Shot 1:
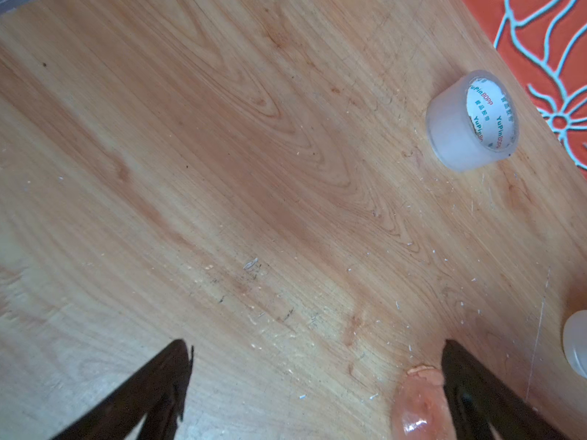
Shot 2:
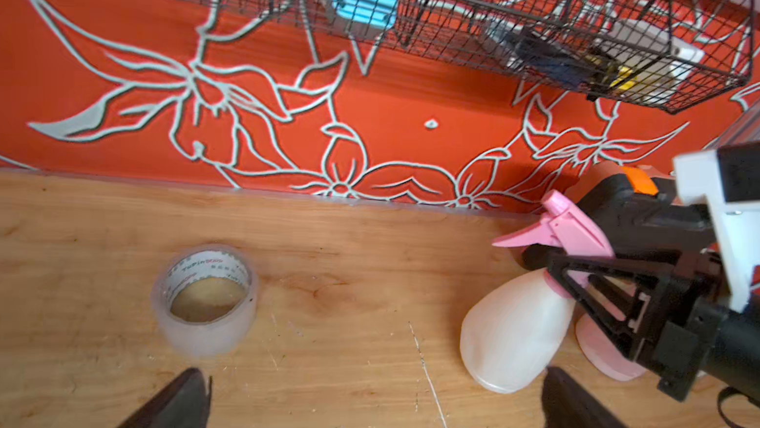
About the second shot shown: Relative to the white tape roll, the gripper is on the right.
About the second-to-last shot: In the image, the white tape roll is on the right.
